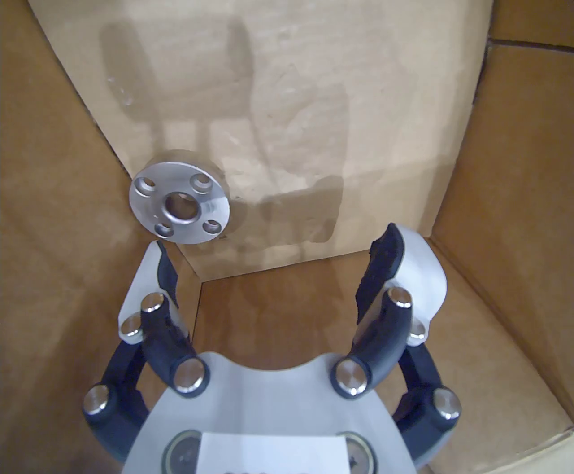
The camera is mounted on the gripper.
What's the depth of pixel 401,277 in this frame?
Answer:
3.0in
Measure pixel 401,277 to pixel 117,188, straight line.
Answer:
6.1in
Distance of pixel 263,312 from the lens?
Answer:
6.8in
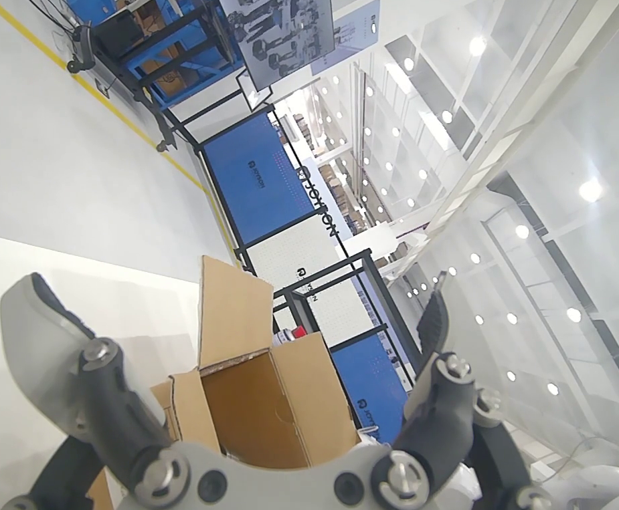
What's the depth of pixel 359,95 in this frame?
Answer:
248.3in
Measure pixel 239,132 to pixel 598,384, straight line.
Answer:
280.3in
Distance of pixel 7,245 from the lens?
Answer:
12.5in
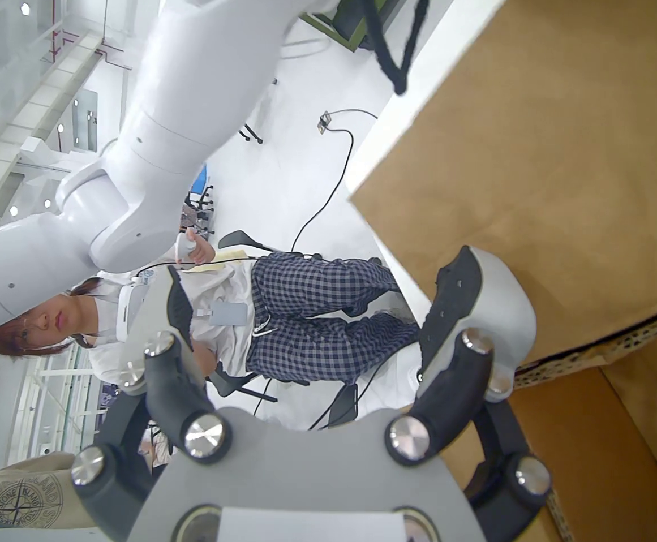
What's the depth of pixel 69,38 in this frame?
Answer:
160.4in
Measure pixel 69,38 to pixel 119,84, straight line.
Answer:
53.5in
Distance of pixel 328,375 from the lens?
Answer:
30.1in
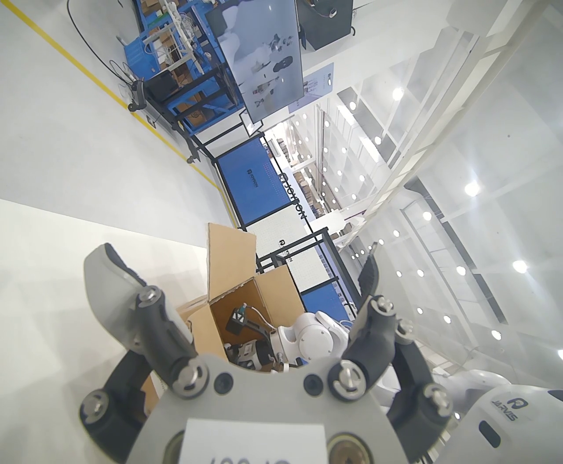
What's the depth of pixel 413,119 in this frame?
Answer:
165.4in
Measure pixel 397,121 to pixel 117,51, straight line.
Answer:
206.2in
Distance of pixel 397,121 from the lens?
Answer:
182.0in
